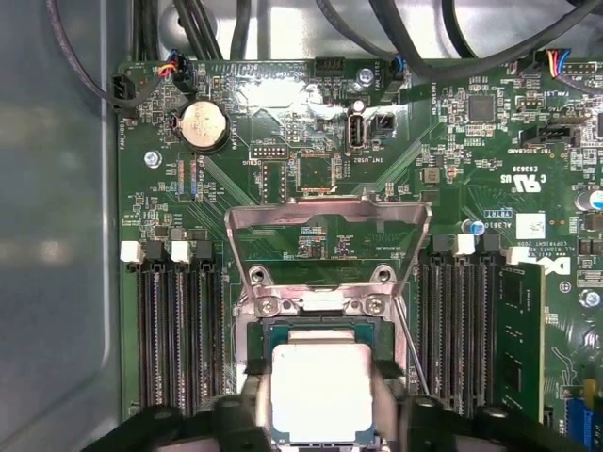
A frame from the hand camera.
> Tell me the distance from the camera to the cpu at (319, 390).
about 0.148 m
> Q: distance between the green motherboard at (312, 123) and the cpu at (319, 390)?
about 0.113 m
> What's the straight distance from point (76, 395) over to the dark socket at (319, 324)?
about 0.099 m
> Find the real distance, not the image one, between point (179, 139) and point (110, 304).
about 0.079 m
> For the log: distance between point (371, 20) and point (460, 88)?
about 0.055 m
> Give the depth of the dark socket at (319, 324) relative to the camera.
about 0.162 m
> Distance of the green motherboard at (312, 123) from the lens?
about 0.167 m
